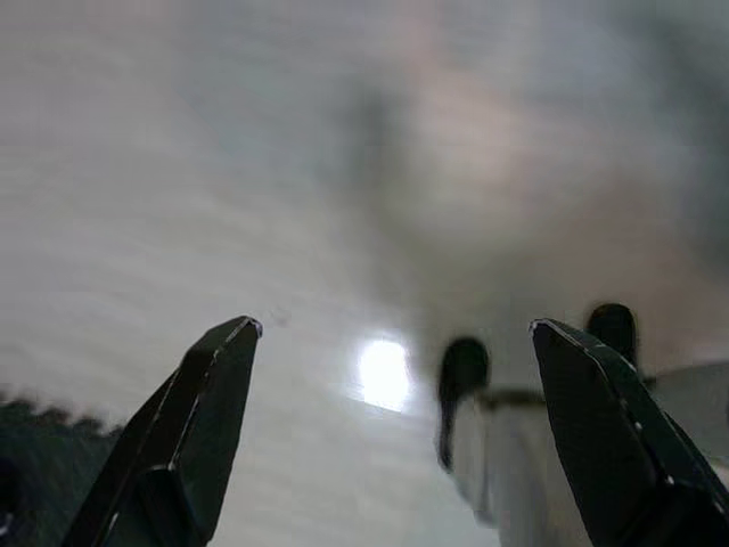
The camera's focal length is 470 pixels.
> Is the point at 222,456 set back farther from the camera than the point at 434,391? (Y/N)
N
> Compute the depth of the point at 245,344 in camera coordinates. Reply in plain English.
10.7 cm.
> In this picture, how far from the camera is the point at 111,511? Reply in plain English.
Roughly 6.3 cm from the viewpoint.
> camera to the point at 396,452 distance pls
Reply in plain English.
It's about 63.3 cm away.
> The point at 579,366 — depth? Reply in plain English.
Estimated at 9.2 cm.
